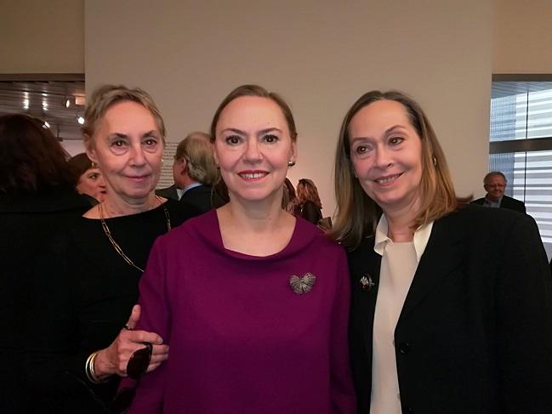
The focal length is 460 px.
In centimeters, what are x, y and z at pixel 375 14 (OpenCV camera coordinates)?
(116, -224, 541)

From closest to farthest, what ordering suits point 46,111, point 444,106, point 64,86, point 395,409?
point 395,409 < point 444,106 < point 64,86 < point 46,111

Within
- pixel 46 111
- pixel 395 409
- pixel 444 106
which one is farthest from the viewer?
pixel 46 111

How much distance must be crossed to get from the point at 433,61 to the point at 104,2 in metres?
3.96

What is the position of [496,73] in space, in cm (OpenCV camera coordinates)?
(273, -165, 575)

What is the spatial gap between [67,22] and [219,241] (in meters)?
5.58

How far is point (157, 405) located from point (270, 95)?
105cm

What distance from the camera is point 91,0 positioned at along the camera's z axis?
5.58 metres

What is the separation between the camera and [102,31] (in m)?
5.58

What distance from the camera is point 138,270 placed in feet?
5.22

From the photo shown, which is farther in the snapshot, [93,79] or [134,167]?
[93,79]

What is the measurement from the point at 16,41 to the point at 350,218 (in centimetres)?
594

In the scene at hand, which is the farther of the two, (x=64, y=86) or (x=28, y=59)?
(x=64, y=86)

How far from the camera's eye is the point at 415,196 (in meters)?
1.57

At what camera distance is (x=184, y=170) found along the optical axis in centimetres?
317

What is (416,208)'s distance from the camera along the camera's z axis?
5.17 ft

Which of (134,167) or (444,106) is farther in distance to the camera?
(444,106)

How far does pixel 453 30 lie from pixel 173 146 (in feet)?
11.7

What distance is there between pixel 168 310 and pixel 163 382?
23cm

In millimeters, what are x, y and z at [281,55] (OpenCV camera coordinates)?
(60, -1789, 5488)

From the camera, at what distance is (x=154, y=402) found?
144cm

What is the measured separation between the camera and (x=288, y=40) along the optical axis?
5.47 m

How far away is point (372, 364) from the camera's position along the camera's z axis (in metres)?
1.51
